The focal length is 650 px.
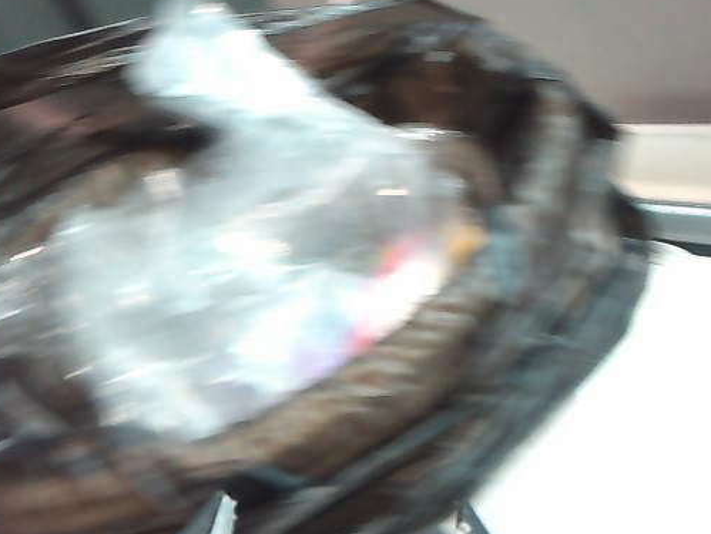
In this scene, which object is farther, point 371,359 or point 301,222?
point 301,222

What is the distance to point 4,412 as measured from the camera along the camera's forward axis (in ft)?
0.746

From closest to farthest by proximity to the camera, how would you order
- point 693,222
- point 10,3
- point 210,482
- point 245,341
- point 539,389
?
point 210,482
point 539,389
point 245,341
point 693,222
point 10,3

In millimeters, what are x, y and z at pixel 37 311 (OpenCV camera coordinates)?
(-119, 17, 254)

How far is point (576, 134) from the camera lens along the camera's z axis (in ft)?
0.659

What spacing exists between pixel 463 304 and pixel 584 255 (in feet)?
0.169

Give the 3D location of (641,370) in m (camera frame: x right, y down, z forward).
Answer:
(0.190, 0.069, 0.421)

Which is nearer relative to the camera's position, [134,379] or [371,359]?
[371,359]

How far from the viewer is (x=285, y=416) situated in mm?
146

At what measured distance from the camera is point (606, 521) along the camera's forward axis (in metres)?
0.355

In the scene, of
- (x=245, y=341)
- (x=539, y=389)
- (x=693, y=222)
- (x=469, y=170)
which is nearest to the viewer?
(x=539, y=389)

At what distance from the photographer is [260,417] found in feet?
0.484

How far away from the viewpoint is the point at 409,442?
14.5cm

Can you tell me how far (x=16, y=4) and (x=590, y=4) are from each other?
267.7cm

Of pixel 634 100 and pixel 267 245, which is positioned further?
pixel 634 100

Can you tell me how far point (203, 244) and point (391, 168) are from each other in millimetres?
66

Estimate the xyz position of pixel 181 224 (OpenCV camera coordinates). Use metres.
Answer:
(-0.053, -0.013, 0.202)

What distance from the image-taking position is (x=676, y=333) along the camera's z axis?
43.3 centimetres

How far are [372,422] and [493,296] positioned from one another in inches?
1.63

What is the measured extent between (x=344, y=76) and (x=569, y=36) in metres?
0.357

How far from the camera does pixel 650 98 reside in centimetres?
55.8

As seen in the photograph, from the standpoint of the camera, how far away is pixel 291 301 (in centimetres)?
20.5

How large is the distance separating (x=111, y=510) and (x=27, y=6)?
2967 millimetres
